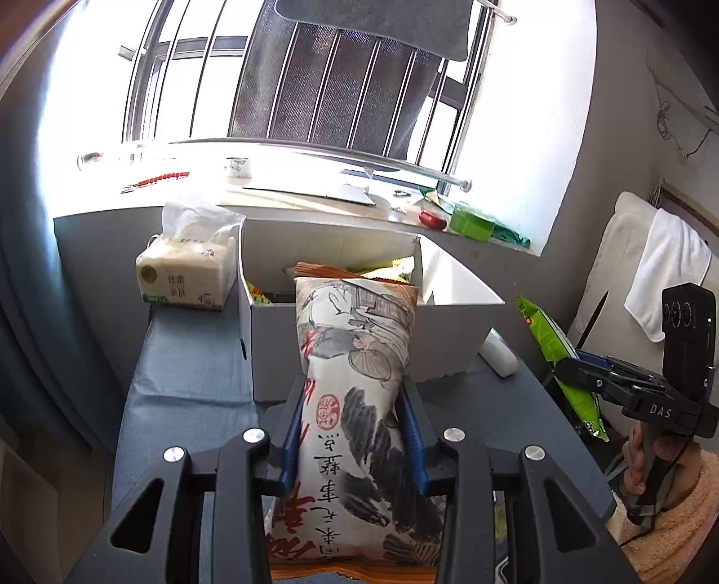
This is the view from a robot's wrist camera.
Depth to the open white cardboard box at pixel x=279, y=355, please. 22 cm
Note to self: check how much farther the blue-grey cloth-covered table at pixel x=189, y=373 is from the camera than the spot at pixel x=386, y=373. 16 cm
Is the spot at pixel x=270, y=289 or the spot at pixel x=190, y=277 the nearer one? the spot at pixel x=190, y=277
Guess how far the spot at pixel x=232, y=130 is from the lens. 63 cm
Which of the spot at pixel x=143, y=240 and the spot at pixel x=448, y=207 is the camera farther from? the spot at pixel x=448, y=207
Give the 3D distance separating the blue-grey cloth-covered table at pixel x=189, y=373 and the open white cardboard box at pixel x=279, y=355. 12 cm
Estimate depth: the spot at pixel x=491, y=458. 7 cm
